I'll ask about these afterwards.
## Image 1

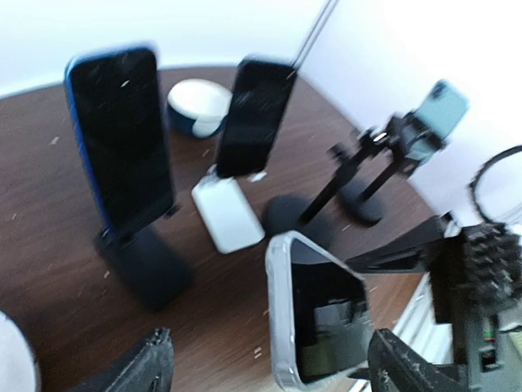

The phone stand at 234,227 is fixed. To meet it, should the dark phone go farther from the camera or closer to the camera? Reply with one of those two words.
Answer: farther
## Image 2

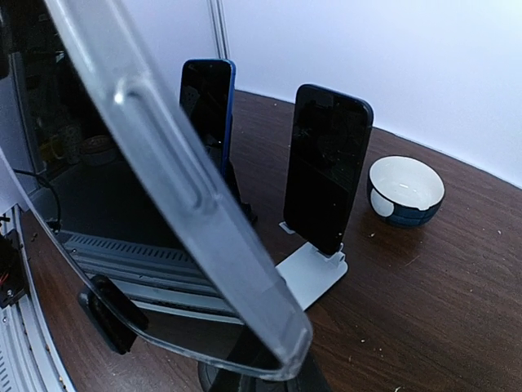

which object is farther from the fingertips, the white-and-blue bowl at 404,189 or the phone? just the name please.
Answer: white-and-blue bowl
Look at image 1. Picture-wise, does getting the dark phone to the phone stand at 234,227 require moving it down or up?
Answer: down
